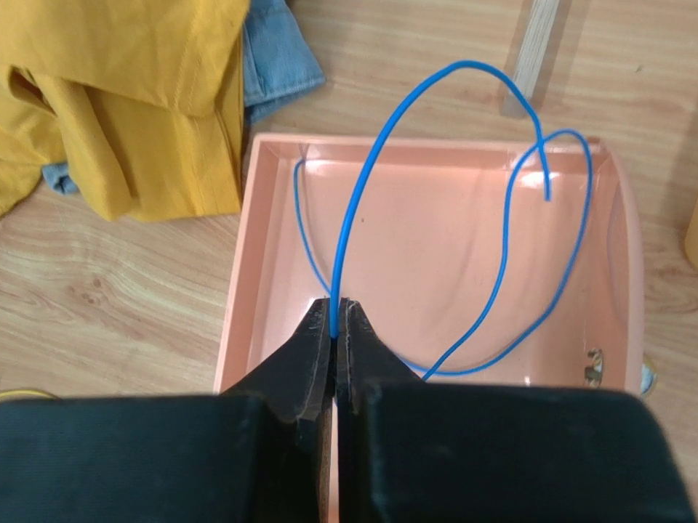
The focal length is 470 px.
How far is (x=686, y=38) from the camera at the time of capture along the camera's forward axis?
235mm

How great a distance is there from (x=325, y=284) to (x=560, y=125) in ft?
0.48

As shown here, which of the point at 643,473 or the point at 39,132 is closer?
the point at 643,473

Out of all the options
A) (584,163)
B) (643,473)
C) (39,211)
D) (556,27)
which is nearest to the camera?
(643,473)

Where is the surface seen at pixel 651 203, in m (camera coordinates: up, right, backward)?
(0.028, 0.145, -0.228)

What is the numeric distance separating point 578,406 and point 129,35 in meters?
0.21

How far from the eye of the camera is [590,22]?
0.801ft

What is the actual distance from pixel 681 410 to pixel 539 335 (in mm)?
68

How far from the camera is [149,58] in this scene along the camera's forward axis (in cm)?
19.7

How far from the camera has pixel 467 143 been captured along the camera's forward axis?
218 mm

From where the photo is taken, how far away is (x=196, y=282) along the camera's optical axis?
267 mm

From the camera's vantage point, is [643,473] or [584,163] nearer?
[643,473]

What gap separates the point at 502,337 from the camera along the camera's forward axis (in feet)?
0.75

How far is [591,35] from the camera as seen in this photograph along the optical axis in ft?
0.80

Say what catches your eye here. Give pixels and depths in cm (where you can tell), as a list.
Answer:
- single blue cable [361, 184]
- tray [240, 273]: 23.3 cm

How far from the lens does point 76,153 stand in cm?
20.3

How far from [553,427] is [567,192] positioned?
0.22 metres

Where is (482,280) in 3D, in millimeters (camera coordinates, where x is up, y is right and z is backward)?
(-10, 66, -235)
